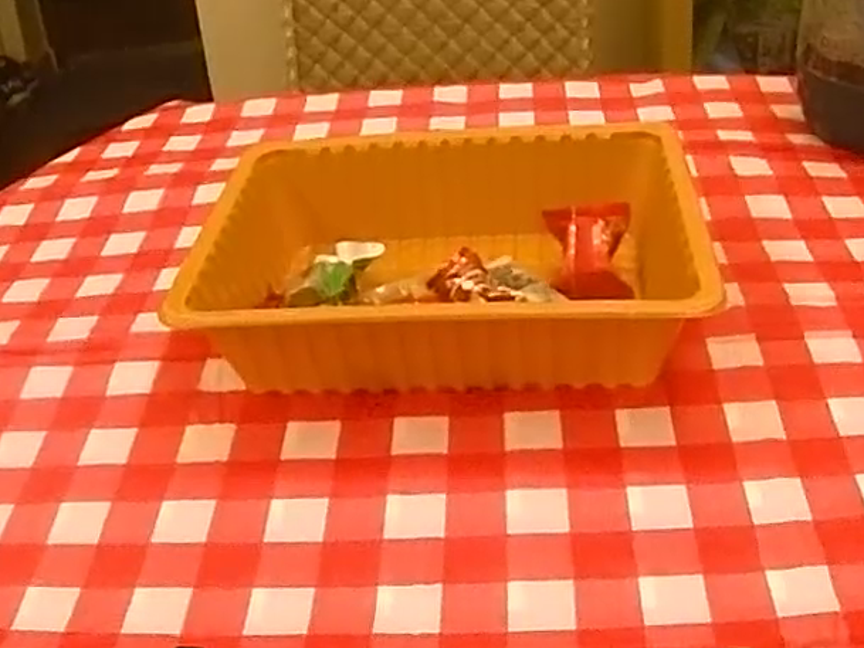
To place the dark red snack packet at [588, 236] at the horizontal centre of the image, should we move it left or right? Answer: left
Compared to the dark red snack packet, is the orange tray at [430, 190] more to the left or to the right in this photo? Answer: left
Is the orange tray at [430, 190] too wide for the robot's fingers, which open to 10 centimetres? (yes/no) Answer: Yes.
